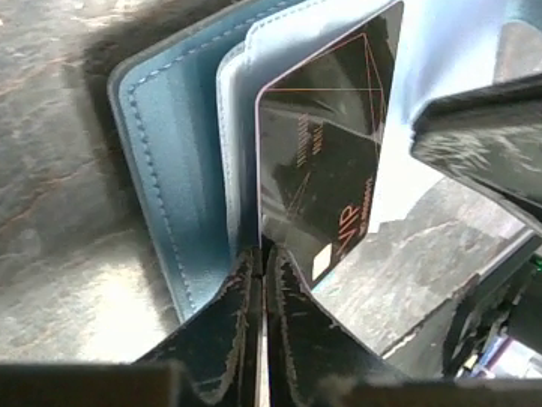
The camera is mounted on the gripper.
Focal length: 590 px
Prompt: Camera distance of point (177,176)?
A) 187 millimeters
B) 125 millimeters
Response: B

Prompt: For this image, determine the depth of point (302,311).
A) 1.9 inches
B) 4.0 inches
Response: B

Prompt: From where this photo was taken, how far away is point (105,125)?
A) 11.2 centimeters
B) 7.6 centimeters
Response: A

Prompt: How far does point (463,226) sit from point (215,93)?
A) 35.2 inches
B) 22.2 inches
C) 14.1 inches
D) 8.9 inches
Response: D

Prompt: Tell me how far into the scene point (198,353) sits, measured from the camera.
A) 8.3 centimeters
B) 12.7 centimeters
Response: A

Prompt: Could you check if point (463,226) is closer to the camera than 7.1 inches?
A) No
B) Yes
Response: A

